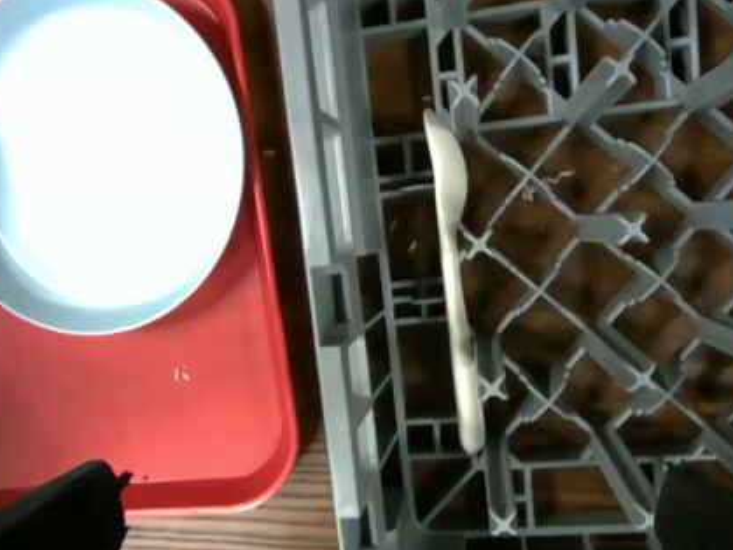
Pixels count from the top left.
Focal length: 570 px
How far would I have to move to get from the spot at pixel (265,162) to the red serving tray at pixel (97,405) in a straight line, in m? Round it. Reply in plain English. Around 0.17 m.
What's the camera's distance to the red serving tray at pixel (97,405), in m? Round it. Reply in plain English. I'd say 0.34 m.
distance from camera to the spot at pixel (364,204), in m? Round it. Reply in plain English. 0.26 m, roughly.
